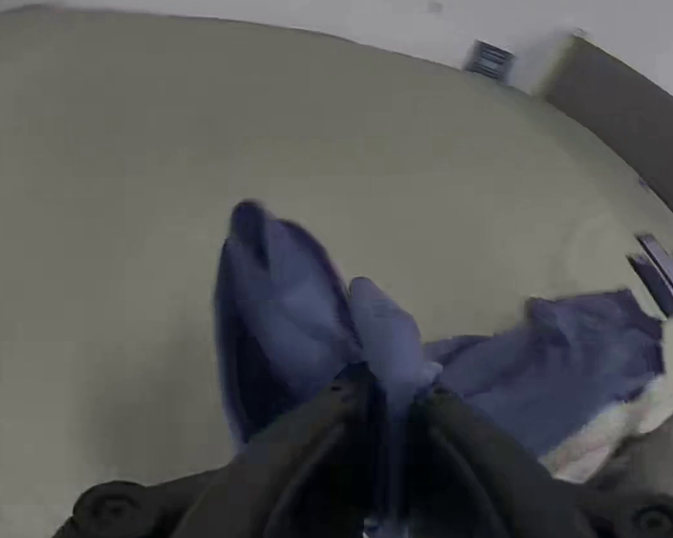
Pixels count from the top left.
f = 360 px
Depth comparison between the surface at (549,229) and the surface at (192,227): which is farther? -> surface at (549,229)
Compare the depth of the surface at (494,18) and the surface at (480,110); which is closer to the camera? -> surface at (480,110)
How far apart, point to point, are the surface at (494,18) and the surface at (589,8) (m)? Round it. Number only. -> 0.49
